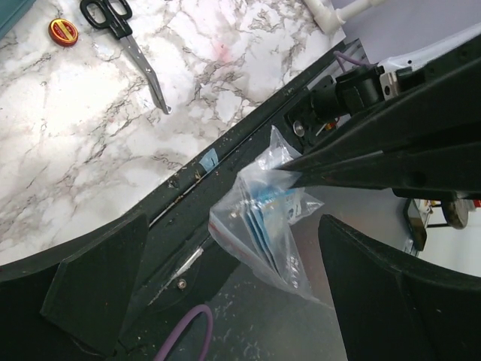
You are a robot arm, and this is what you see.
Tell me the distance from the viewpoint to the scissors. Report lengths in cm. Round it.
33 centimetres.
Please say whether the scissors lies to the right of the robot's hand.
No.
